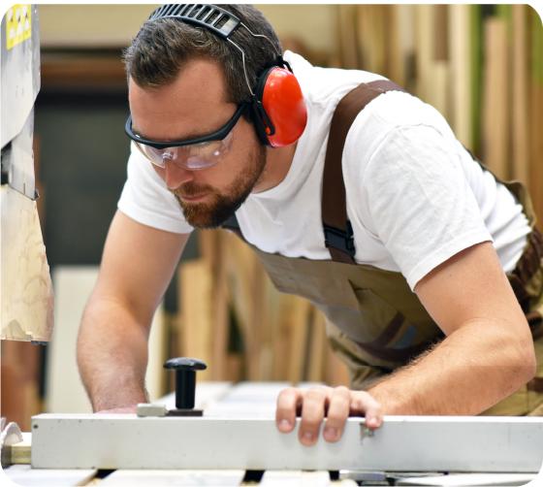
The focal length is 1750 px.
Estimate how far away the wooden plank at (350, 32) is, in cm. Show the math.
Edge pixels: (345, 4), (350, 68)
True size ≈ 39.1 cm
Apparent size = sqrt((350 - 345)^2 + (68 - 4)^2) = 64 px
Depth = focal length * true size / apparent size = 1750 * 39.1 / 64 = 1069.1 cm
